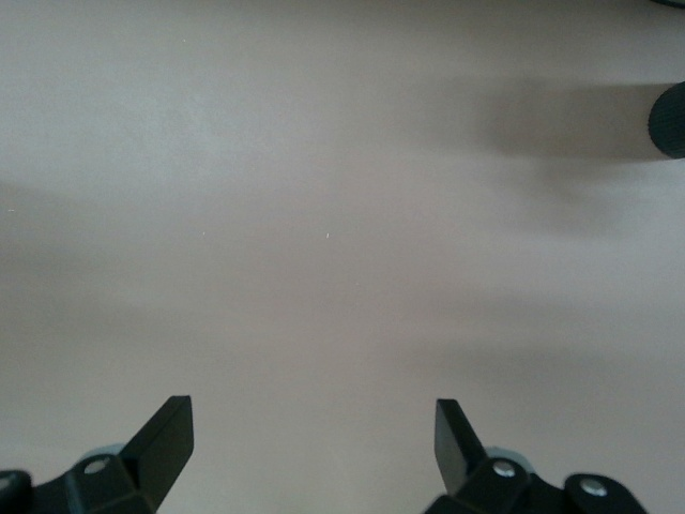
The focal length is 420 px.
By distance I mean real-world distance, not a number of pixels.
* **measured distance point 508,281 to point 504,222:** 3.2 in
* **depth reading for point 398,196:** 22.0 in
* **point 508,281 depth (from camera):** 22.5 in
